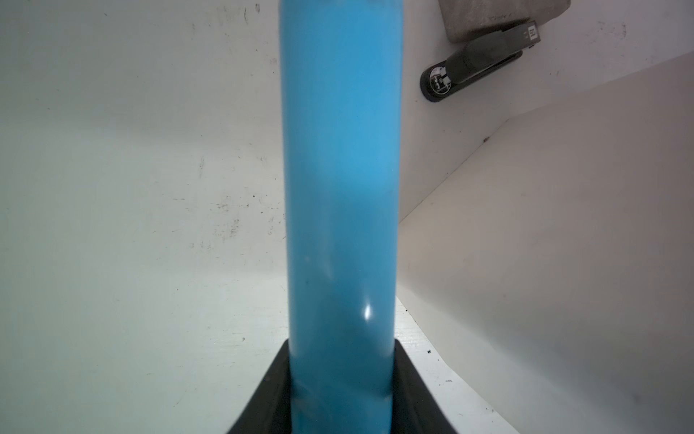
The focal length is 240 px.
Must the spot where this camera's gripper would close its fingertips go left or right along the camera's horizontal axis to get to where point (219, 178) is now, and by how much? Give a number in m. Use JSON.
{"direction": "left", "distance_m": 0.119}

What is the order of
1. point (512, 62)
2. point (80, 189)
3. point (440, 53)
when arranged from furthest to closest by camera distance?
point (512, 62), point (440, 53), point (80, 189)

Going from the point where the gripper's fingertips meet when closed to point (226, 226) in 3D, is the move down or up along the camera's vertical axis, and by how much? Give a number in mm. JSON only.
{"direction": "up", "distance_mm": 39}

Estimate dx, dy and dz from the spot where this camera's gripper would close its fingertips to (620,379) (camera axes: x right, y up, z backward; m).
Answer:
(0.097, -0.004, 0.010)

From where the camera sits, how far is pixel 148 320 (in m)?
0.22

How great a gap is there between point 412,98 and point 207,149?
8.90 inches

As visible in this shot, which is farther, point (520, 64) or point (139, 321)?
point (520, 64)

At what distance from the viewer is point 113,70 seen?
20.9cm

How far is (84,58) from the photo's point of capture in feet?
0.67

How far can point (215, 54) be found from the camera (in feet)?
0.75

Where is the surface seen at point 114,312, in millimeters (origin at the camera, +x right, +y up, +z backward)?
(-202, -81, -215)

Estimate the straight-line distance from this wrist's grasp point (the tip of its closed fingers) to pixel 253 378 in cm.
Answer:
20.6

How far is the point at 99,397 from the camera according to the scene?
214 millimetres

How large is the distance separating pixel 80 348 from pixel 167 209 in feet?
0.43

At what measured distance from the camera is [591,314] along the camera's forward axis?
0.319ft

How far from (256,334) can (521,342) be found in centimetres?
22.4

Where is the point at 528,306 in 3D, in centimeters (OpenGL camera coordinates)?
(8.9, -4.2, -11.7)

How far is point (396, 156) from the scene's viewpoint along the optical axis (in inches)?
2.47

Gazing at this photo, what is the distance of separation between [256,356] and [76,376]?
0.15 metres

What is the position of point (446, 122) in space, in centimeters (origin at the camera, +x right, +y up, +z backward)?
(12.5, 10.5, -29.5)

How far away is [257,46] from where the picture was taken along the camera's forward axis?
0.781ft

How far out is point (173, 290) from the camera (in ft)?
0.74

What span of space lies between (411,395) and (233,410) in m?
0.26

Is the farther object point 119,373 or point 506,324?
point 119,373

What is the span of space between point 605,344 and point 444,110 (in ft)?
0.86

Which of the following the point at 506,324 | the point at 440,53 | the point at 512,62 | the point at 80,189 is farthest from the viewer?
the point at 512,62
